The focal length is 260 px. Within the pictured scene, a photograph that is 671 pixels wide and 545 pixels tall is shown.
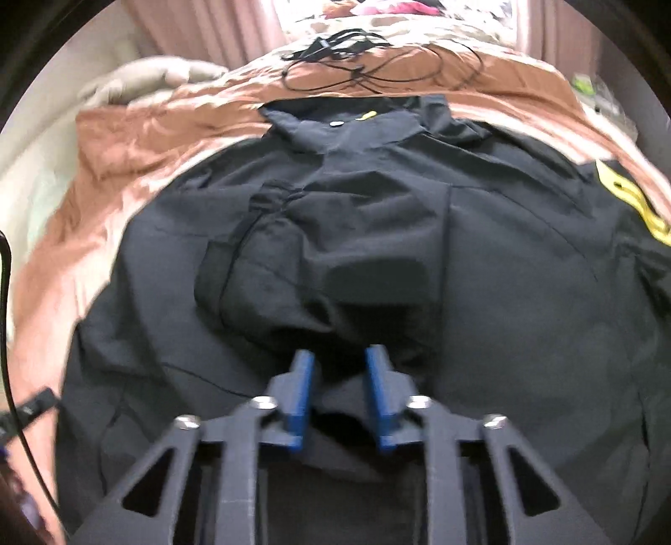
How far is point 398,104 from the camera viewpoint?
27.8 cm

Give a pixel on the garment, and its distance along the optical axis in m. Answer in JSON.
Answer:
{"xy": [378, 235], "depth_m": 0.128}

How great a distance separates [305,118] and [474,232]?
266mm

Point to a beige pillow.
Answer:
(147,80)

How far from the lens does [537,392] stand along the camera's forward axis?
0.299 ft

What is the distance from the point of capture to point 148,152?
37.7 centimetres

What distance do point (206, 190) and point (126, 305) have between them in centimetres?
14.4

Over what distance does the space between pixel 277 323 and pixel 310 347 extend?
0.018 m

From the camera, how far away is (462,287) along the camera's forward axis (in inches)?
5.25

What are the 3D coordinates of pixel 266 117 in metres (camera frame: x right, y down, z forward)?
(-0.087, -0.205, 0.254)

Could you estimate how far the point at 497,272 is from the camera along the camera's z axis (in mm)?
134

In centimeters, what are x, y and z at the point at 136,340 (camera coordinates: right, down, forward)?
(-15.2, 3.9, 14.8)

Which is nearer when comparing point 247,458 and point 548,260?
point 247,458

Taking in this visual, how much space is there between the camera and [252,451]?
0.182 feet

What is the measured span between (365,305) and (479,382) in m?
0.066

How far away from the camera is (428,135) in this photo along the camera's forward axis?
216mm

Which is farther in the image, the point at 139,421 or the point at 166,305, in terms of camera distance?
the point at 166,305

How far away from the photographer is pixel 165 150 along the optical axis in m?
0.376

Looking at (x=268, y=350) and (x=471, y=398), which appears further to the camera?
(x=268, y=350)
